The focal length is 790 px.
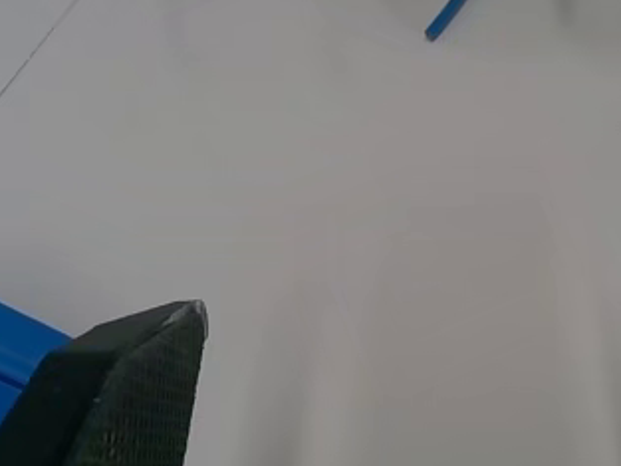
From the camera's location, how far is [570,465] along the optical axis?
0.595ft

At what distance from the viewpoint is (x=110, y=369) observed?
0.076 m

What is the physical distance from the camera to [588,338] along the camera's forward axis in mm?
204

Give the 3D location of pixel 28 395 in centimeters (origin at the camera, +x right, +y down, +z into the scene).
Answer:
(-2.5, 1.5, 7.4)

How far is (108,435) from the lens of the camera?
0.072 m

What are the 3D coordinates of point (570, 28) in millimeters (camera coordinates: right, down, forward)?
(103, -82, 303)

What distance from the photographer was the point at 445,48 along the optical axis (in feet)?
1.034

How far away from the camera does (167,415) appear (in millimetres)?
89

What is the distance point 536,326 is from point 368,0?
0.197 m

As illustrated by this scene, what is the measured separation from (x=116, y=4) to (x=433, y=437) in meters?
0.322

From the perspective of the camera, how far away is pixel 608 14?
302 mm

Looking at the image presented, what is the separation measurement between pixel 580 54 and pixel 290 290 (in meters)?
0.147

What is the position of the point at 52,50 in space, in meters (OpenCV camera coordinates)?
(-0.128, -0.092, 0.413)

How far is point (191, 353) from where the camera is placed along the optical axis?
99 mm

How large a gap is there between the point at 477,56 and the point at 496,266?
0.113 meters

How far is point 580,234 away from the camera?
22.9cm

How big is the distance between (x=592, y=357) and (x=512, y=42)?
6.05 inches
